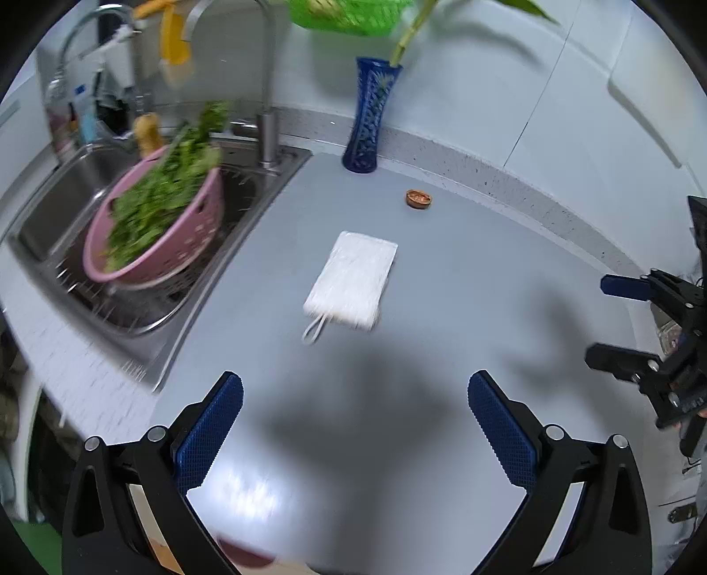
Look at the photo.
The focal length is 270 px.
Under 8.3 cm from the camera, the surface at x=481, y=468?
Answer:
no
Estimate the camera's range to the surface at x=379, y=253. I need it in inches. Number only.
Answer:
10.3
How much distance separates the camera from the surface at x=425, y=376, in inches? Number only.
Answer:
8.9
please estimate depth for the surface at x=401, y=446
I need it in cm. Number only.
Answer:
19.3
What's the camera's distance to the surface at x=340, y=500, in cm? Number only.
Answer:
16.4
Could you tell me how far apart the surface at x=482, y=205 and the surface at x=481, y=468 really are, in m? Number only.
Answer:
0.363
